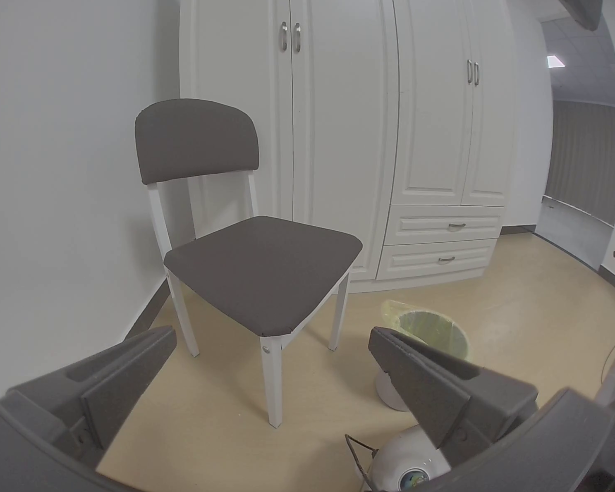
which farther the point at (201, 335) vs the point at (181, 366): The point at (201, 335).
farther-by the point at (382, 45) vs the point at (237, 37): 7.8 centimetres.
the point at (386, 99) distance from lens: 66.3 centimetres.
the point at (192, 81) camera distance: 53.3 centimetres.
depth of the point at (137, 265): 65.4 centimetres.
